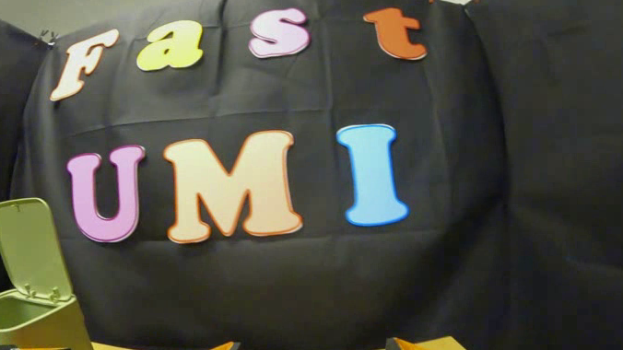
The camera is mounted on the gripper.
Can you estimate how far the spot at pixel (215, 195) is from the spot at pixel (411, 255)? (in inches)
21.9
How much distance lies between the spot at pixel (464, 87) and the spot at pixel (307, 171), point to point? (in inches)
24.3
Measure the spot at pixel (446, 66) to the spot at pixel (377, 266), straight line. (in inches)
30.6
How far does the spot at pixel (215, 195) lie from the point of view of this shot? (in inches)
30.1
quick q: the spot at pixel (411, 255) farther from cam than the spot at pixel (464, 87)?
no
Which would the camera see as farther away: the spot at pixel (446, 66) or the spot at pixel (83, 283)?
spot at pixel (446, 66)
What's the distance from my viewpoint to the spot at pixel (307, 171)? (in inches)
31.7
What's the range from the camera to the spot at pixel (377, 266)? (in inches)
29.7
